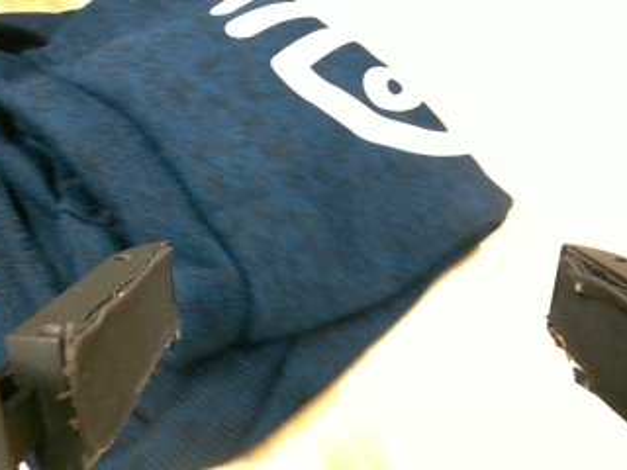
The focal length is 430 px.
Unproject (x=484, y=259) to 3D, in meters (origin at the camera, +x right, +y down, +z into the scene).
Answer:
(0.069, 0.010, 0.170)

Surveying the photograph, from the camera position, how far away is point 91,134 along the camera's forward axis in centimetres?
15.0

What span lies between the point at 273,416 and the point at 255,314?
0.107ft

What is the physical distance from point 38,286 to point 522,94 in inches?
8.98

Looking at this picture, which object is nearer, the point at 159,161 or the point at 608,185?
the point at 159,161

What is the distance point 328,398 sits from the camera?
14.7 cm

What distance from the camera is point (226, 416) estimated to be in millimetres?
132

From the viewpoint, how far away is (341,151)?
15.1 centimetres

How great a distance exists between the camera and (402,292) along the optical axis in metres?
0.15

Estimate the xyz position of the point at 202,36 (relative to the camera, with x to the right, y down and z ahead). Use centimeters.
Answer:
(-4.5, -8.1, 17.3)

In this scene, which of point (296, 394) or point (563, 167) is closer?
point (296, 394)

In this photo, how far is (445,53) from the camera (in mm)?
222

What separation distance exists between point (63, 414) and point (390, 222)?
0.369 ft

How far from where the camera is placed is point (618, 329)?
0.07 m

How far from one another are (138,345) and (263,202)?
0.07 m

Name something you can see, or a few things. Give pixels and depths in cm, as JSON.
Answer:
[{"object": "cloth", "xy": [204, 167], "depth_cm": 14.2}]

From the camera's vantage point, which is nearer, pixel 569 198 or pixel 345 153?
pixel 345 153

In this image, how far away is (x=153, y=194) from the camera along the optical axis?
0.14 meters
